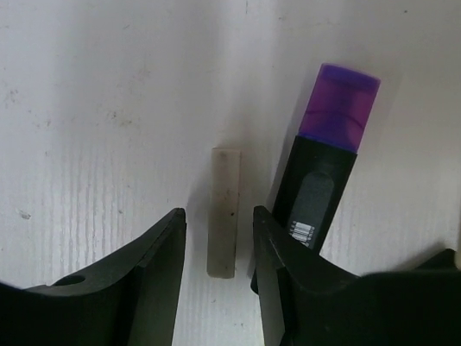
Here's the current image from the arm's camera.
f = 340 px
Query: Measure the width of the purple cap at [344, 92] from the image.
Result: ~2.4 cm
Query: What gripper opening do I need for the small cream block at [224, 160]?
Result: ~1.1 cm
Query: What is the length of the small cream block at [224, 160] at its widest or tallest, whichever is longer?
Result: ~5.4 cm
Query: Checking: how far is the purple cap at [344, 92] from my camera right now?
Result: ~13.9 cm
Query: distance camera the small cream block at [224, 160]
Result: ~13.6 cm
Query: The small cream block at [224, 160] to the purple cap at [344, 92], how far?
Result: ~5.6 cm
